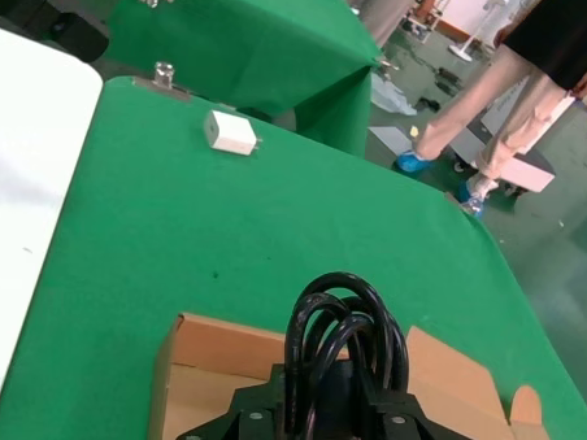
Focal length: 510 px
1. Give the depth of the box seen at [200, 353] relative to the camera. Report lengths in cm.
36.4 centimetres.
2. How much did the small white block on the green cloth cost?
I can't tell what it cost from a photo.
3. So how far away from us is point [586, 232] in this picture in cm?
349.4 centimetres.
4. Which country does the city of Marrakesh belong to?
Marrakesh is in Morocco.
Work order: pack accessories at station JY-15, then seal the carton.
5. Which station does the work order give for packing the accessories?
Station JY-15
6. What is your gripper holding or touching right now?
My gripper is holding a looped bundle of black cable.
7. Who's farther from the camera here, point [446, 39] or point [247, 53]?
Point [446, 39].
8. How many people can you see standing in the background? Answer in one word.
One
9. How far do you reckon point [255, 59] is from the box seen at [200, 353] in cm?
88.9 centimetres.
